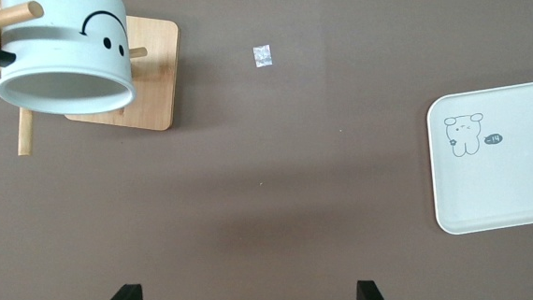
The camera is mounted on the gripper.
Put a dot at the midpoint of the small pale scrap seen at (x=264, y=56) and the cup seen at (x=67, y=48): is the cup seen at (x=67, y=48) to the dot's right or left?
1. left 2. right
1
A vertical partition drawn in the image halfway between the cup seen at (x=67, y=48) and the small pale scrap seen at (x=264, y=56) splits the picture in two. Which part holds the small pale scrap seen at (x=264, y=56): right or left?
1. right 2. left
1
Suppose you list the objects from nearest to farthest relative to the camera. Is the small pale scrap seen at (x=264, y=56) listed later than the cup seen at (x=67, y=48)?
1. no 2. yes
2
